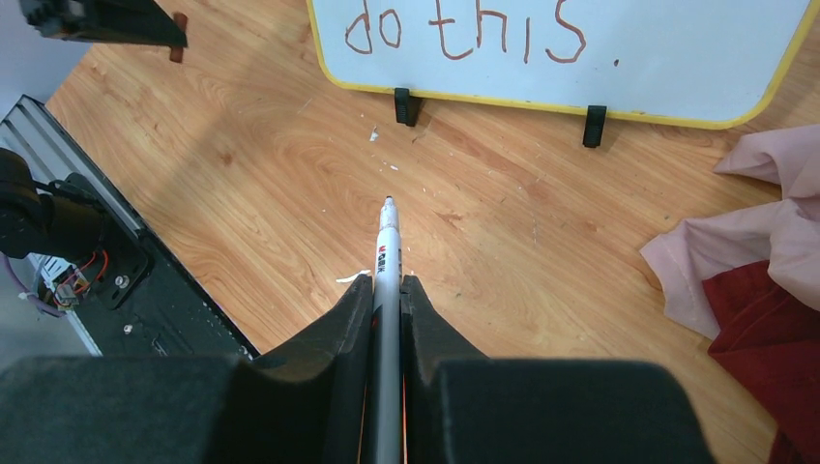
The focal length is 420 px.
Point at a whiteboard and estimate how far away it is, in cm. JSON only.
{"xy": [679, 62], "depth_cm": 27.1}
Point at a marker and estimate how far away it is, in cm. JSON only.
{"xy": [385, 420], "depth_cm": 9.2}
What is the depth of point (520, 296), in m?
0.32
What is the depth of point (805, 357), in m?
0.23
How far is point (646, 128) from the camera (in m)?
0.32
